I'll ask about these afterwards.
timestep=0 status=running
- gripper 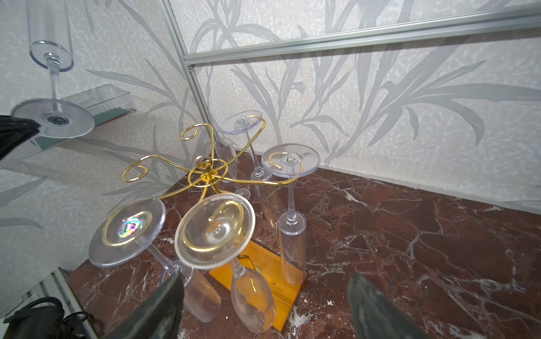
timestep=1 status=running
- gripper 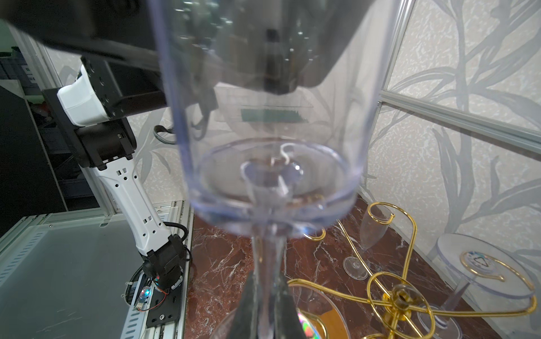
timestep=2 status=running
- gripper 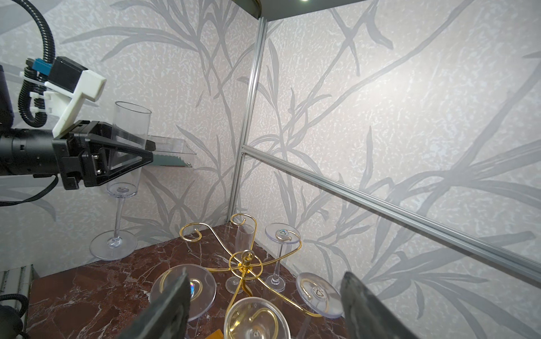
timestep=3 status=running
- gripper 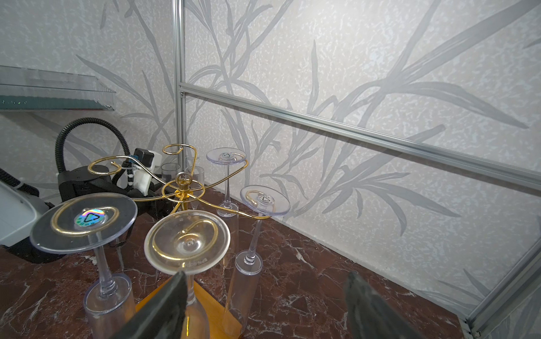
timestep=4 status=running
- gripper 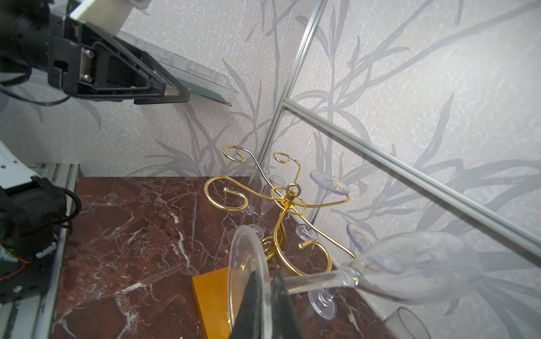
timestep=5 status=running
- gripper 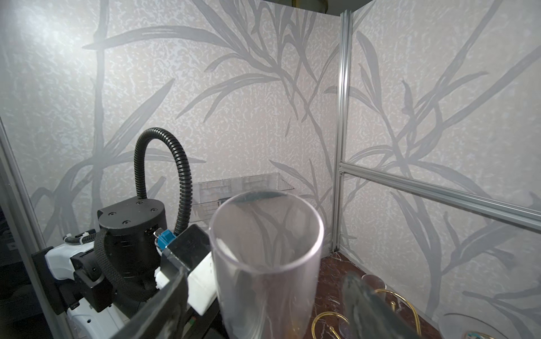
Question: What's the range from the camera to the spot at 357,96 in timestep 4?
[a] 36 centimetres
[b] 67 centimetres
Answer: b

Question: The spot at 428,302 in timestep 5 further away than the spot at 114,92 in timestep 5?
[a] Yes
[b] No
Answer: a

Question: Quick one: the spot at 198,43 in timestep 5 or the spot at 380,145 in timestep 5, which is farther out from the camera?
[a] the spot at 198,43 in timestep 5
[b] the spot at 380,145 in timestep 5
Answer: b

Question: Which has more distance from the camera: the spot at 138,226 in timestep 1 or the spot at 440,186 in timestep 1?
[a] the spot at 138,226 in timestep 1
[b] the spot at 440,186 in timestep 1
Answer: b

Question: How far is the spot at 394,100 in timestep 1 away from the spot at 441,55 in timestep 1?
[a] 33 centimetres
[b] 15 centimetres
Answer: b

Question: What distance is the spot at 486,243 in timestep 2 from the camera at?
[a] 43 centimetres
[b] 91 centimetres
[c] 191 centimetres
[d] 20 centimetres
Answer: a

